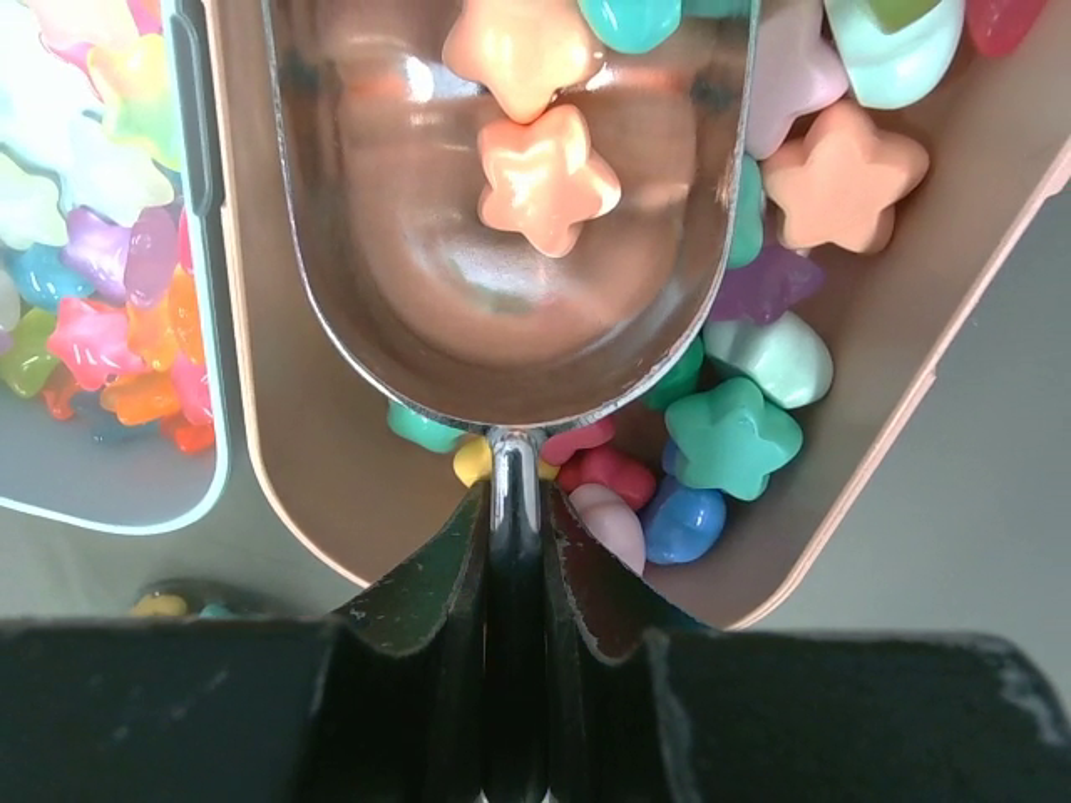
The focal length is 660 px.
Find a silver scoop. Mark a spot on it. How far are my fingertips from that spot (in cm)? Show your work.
Where the fingertips would meet: pixel (518, 496), depth ~ 14.9 cm
Silver scoop: pixel (511, 343), depth ~ 11.5 cm
Forward = object depth - fingertip depth = 11.5 - 14.9 = -3.4 cm
Right of the fingertips ~ -0.1 cm
Down from the fingertips ~ -3.1 cm
Total distance = sqrt(forward**2 + right**2 + down**2) = sqrt((-3.4)**2 + (-0.1)**2 + (-3.1)**2) = 4.6 cm
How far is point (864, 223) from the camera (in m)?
0.103
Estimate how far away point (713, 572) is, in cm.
13.4
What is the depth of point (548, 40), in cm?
9.2
